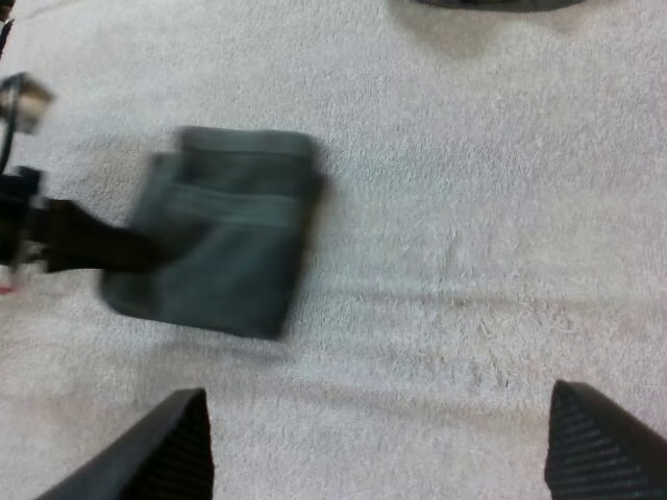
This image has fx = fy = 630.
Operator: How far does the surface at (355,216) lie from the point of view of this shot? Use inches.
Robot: Around 16.2 in.
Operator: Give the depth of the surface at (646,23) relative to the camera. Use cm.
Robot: Around 36.5 cm.
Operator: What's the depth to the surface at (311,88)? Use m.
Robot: Around 0.455 m.
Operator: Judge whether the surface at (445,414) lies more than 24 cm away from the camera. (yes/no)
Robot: Yes.
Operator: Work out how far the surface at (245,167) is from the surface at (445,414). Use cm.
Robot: Around 21.4 cm.
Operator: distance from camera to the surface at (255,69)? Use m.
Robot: Around 0.482 m.
